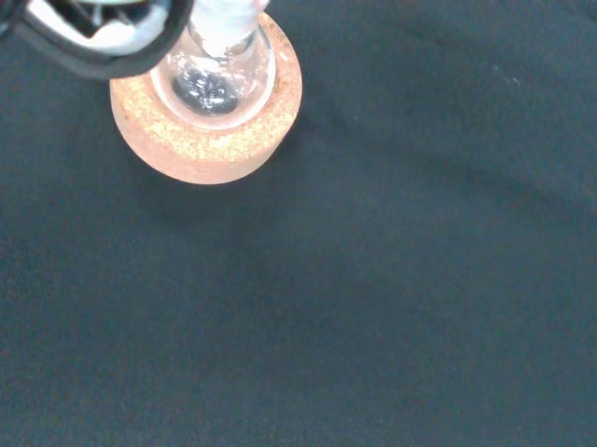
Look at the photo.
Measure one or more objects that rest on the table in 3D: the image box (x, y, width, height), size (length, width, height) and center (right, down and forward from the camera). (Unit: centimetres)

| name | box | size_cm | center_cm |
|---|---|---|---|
| cork ring stand | [110, 13, 192, 171] | [7.8, 5.3, 3.0] | [-3.3, -4.6, 24.6] |

